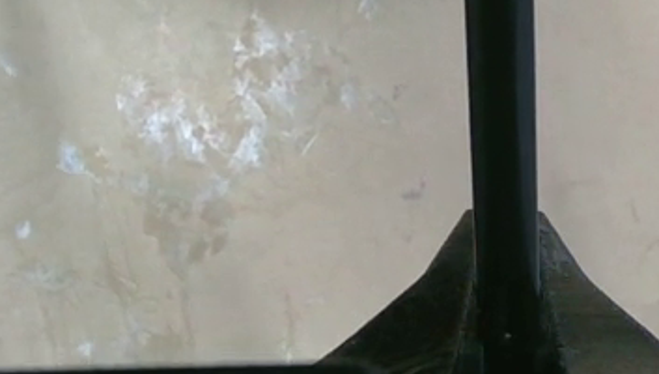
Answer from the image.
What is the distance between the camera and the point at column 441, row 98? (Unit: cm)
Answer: 56.2
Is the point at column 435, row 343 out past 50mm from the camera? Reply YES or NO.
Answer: YES.
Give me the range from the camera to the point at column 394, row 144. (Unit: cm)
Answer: 55.1
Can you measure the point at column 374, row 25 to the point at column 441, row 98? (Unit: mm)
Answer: 69
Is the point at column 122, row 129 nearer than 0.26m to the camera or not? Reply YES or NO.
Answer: NO.
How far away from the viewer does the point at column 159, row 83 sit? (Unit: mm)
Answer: 543
